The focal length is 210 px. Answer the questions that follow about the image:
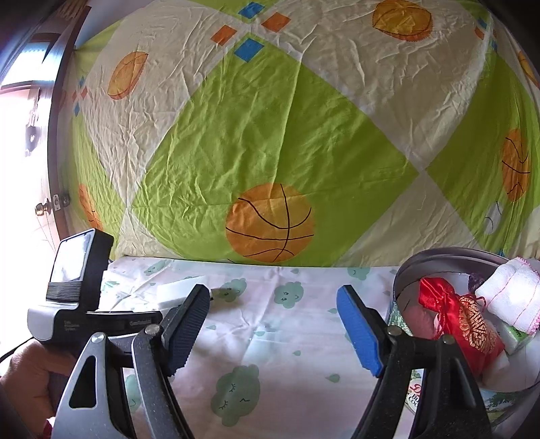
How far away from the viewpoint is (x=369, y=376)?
0.148m

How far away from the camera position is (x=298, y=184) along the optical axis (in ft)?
0.948

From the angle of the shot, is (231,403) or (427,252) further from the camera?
(427,252)

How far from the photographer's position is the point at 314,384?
152 mm

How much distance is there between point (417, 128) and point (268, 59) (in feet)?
0.802

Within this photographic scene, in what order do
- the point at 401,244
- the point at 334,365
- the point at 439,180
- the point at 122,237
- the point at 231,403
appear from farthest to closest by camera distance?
the point at 122,237
the point at 401,244
the point at 439,180
the point at 334,365
the point at 231,403

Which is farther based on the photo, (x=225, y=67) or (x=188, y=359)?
(x=225, y=67)

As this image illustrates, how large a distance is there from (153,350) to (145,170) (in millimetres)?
377

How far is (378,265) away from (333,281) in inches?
3.81

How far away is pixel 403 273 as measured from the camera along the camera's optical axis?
0.208m

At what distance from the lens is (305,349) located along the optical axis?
19.6cm

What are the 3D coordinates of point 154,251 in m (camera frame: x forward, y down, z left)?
(0.429, 0.044, 0.277)

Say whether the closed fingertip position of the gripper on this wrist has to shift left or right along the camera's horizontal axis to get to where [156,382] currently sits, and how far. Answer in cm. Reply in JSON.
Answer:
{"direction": "left", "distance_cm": 3.7}

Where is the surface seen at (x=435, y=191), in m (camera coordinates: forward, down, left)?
(0.264, -0.069, -0.274)

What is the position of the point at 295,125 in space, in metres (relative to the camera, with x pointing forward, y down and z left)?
(0.258, -0.147, -0.032)

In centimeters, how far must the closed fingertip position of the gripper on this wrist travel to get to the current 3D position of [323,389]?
11.6

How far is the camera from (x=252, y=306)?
0.277m

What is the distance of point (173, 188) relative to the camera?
33.2cm

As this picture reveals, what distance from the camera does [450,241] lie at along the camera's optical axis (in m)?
0.285

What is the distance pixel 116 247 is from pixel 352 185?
23.76 inches

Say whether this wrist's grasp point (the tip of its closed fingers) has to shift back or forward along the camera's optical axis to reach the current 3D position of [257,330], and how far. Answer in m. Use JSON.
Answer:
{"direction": "forward", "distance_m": 0.102}

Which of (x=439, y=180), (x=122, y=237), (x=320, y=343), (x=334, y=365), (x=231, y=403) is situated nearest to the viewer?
(x=231, y=403)

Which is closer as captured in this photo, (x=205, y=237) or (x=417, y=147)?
(x=417, y=147)

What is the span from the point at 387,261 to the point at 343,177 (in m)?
0.179

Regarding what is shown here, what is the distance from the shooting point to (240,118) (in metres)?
0.269

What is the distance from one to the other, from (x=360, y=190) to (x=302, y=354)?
0.762 feet

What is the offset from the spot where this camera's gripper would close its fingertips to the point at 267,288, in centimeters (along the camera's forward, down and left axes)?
(19.0, 5.3, 0.8)
